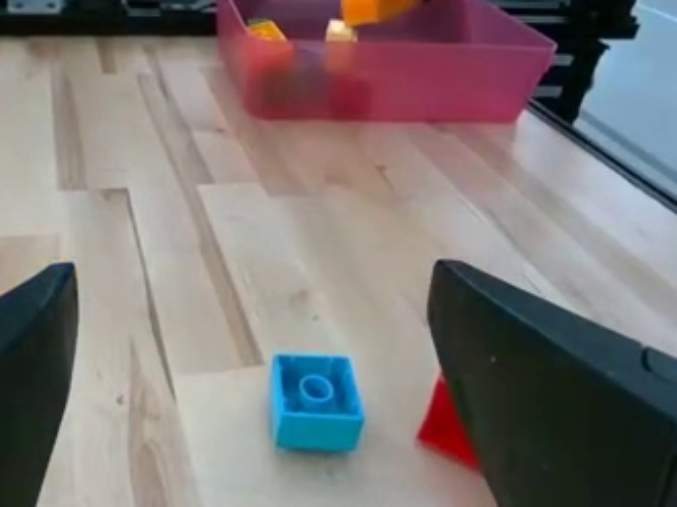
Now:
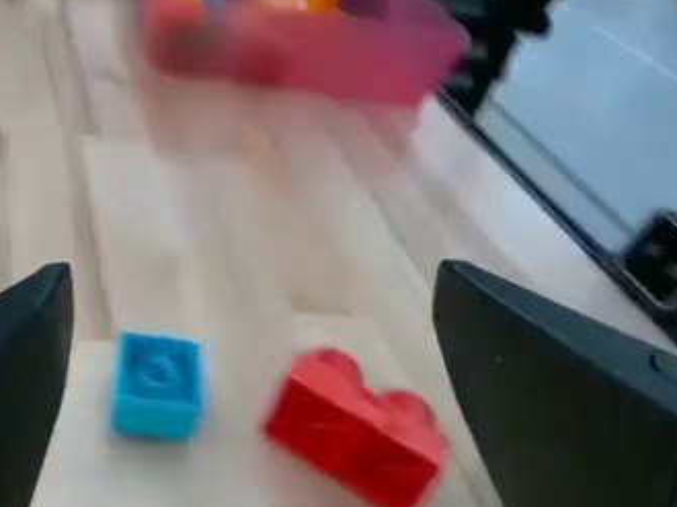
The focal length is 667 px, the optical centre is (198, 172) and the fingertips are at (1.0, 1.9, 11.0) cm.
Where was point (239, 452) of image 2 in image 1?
[400, 461]
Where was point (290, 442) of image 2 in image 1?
[446, 448]
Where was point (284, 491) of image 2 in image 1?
[449, 496]
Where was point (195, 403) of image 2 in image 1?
[357, 415]
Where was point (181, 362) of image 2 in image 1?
[335, 378]
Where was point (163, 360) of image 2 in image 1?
[318, 377]
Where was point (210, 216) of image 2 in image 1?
[330, 244]
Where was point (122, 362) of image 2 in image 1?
[278, 382]
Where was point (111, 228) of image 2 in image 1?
[239, 262]
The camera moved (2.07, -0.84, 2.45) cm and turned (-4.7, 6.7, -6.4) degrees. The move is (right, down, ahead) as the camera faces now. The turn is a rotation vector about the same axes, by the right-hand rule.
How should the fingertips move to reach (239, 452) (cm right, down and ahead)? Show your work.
Same point in image 1: (400, 461)
Lens distortion: small
Corrected for the turn = (400, 461) rotated by (4.7, -6.7, 6.4) degrees = (284, 407)
Parallax in x = 284 - 239 = 45 px
Pixels from centre = 284 - 198 = 86 px
Depth = (focal length · move right - pixels from centre · move ahead) / parallax = (667 · 2.07 - 86 · 2.45) / 45 = (1380.69 - 210.7) / 45 = 1169.99 / 45 = 26.0 cm
Right of the camera = (x - centre x) · depth / focal length = (239 - 198) · 26.0 / 667 = 1.6 cm
Down from the camera = (y - centre y) · depth / focal length = (452 - 172) · 26.0 / 667 = 10.9 cm
From the fingertips = (right, down, depth) - fingertips = (1.6, 10.9, 26.0) - (1.0, 1.9, 11.0) = (0.6, 9.0, 15.0) cm
Would closing now pinch that exact spot? no
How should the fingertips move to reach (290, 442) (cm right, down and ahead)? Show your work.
Same point in image 1: (446, 448)
Lens distortion: small
Corrected for the turn = (446, 448) rotated by (4.7, -6.7, 6.4) degrees = (328, 398)
Parallax in y = 398 - 442 = -44 px
Pixels from centre = 398 - 172 = 226 px
Depth = (focal length · move down - pixels from centre · move ahead) / parallax = (667 · (-0.84) - 226 · 2.45) / (-44) = (-560.28 - 553.7) / (-44) = -1113.98 / (-44) = 25.3 cm
Right of the camera = (x - centre x) · depth / focal length = (290 - 198) · 25.3 / 667 = 3.5 cm
Down from the camera = (y - centre y) · depth / focal length = (442 - 172) · 25.3 / 667 = 10.2 cm
From the fingertips = (right, down, depth) - fingertips = (3.5, 10.2, 25.3) - (1.0, 1.9, 11.0) = (2.5, 8.3, 14.3) cm
Would closing now pinch that exact spot? no
